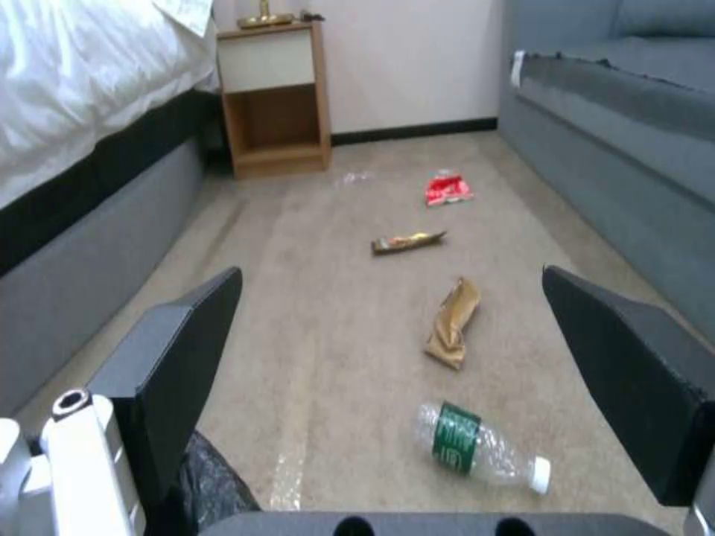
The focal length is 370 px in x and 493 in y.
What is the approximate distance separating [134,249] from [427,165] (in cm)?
107.0

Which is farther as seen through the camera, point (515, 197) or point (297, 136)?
point (297, 136)

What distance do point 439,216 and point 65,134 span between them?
0.939 m

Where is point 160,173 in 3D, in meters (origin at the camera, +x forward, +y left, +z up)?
(1.125, 0.614, 0.228)

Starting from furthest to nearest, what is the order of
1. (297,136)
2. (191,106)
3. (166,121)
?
(297,136)
(191,106)
(166,121)

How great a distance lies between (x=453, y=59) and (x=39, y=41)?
60.18 inches

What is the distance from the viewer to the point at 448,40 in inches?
66.46

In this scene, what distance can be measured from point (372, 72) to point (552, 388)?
145.0 cm

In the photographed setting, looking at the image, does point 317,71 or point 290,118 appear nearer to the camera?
point 317,71

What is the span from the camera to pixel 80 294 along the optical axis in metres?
0.788

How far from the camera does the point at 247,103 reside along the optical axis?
1720 millimetres

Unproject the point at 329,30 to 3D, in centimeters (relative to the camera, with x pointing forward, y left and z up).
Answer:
(168.2, 13.6, 83.7)

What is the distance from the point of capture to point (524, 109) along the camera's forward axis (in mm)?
1379

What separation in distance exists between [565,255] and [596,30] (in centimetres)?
102.0

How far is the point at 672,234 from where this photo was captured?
27.12 inches

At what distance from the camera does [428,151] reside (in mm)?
1644

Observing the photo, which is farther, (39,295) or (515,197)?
(515,197)

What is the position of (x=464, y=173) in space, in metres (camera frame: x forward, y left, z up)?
(1.391, -0.401, 0.281)

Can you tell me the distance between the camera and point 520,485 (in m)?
0.481

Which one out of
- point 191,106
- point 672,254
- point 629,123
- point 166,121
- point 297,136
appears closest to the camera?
point 672,254

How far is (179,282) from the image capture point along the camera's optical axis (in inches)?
38.40

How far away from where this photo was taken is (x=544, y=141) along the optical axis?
1233mm

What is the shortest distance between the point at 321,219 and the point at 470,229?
47.2cm
